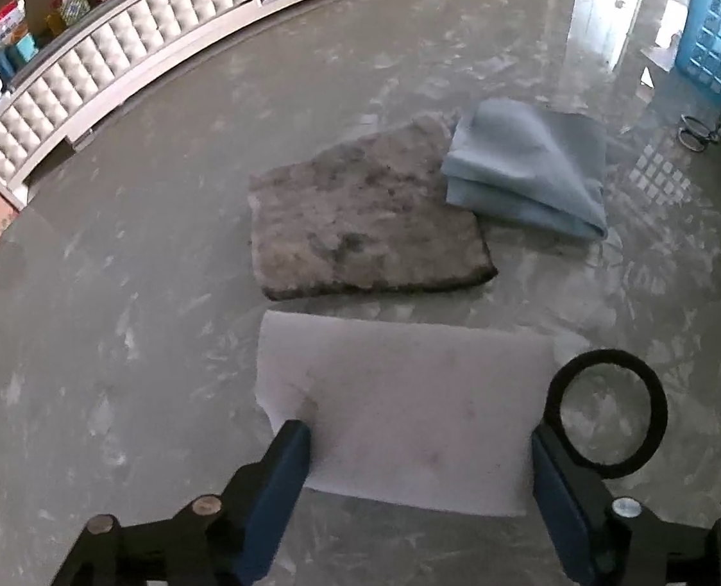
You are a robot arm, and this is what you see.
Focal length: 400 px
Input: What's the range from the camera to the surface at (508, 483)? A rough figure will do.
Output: 10 centimeters.
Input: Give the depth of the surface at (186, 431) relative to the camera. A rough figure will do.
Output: 13 centimeters.
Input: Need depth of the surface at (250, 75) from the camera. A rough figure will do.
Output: 23 centimeters.
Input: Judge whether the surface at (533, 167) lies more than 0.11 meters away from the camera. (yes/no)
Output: Yes.
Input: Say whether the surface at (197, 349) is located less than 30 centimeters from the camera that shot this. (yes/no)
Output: Yes.
